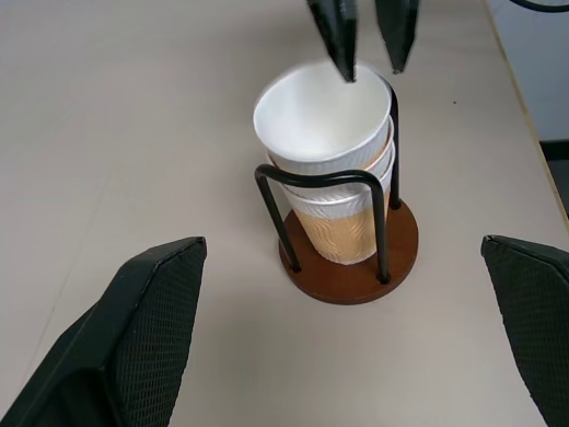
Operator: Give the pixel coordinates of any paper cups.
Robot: <323, 128>
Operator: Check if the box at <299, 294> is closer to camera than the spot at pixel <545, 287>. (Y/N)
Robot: I can't see the box here.
